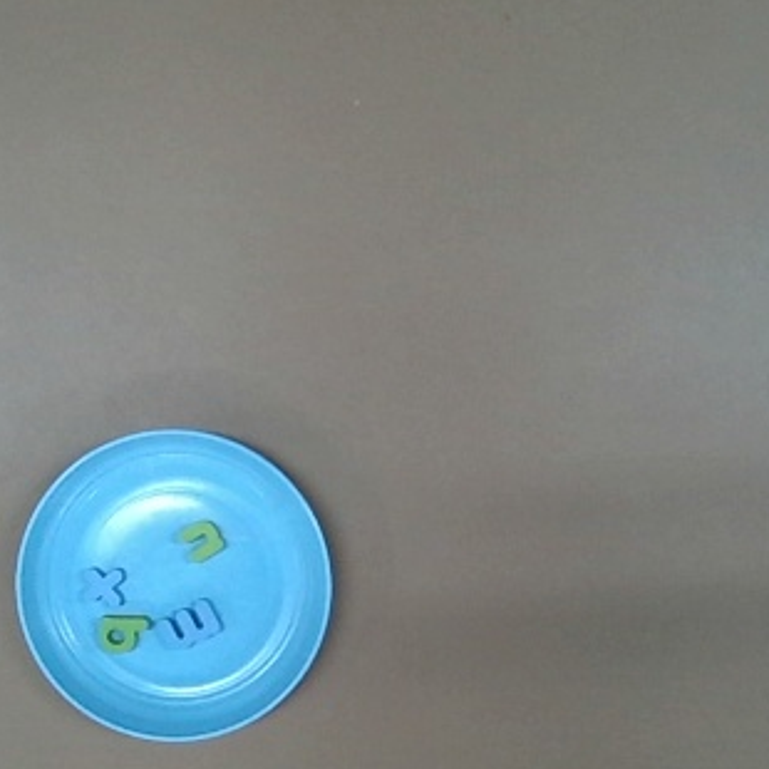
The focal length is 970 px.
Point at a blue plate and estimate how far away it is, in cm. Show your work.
Location: (172, 564)
Edges: (16, 586), (331, 586)
Span in the image = 331 - 16 = 315 px
Real span ≈ 20.0 cm
Distance = focal length * real span / span in the image = 970 * 20.0 / 315 = 61.6 cm
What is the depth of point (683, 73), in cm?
62.0
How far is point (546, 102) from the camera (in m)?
0.619
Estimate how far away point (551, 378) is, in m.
0.630
